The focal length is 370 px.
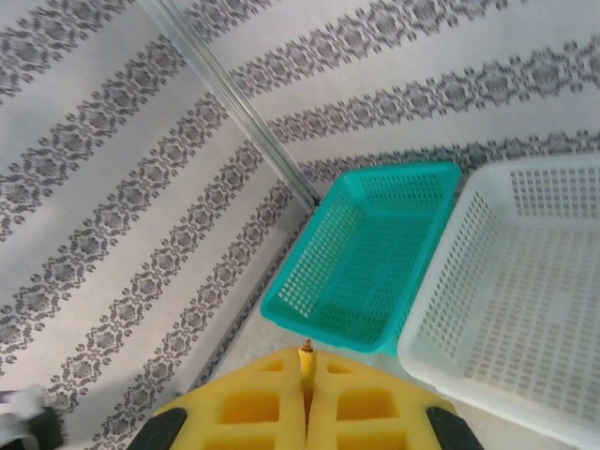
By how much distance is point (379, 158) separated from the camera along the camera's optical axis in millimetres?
766

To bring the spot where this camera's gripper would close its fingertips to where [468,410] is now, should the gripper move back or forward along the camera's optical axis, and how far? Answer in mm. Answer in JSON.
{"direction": "forward", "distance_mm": 366}

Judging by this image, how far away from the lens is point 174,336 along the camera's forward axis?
77.3 cm

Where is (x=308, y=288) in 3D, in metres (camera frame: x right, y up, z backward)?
(0.016, -0.113, -0.702)

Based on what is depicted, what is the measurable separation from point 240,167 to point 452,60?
499 millimetres

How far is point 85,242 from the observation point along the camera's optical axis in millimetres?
647

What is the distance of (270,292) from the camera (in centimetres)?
65.6

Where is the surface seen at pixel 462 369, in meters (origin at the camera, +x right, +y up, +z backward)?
(0.216, -0.187, -0.486)

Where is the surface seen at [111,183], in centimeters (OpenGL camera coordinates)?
(-34.5, 8.3, -66.9)

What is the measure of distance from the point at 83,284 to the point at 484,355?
25.65 inches

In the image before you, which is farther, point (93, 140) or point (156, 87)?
point (156, 87)

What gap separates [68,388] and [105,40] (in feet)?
2.02

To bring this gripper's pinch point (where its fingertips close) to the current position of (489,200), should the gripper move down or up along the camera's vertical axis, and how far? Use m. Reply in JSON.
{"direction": "up", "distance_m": 0.080}

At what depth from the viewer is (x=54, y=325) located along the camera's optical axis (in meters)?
0.62

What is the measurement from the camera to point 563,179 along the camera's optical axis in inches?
19.75

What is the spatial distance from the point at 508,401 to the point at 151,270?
63.1 centimetres

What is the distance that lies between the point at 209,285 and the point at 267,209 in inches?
9.21

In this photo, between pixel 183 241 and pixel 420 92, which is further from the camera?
pixel 183 241

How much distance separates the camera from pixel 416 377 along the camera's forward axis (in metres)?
0.42

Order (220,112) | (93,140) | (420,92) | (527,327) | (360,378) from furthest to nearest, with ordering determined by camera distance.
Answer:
(220,112), (93,140), (420,92), (527,327), (360,378)

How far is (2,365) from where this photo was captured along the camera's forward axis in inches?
22.68

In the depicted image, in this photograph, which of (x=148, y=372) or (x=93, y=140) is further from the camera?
(x=148, y=372)

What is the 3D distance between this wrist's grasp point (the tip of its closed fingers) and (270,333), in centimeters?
67.6

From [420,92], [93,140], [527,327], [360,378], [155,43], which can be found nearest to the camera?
[360,378]

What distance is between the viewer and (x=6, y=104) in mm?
558

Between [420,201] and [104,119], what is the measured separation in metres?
0.59

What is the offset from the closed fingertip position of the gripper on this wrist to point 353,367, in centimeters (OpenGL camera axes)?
(1.1, 0.5, 1.4)
